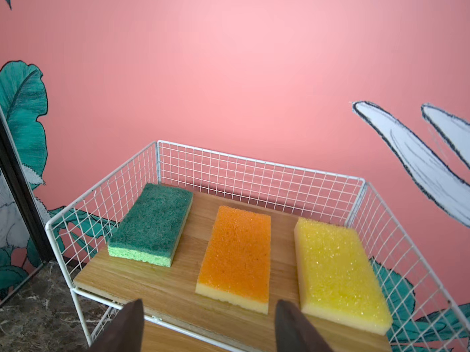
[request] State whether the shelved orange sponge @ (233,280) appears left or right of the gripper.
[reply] right
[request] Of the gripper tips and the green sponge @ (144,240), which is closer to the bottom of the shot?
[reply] the gripper tips
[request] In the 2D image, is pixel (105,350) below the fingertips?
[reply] yes
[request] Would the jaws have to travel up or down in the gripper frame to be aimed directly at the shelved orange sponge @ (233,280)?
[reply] down
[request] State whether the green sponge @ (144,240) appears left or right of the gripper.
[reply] left
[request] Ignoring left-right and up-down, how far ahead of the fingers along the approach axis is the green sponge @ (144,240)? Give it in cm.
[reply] 13.0
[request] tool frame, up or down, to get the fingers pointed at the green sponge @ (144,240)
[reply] down
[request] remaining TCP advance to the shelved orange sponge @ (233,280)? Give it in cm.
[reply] 8.9
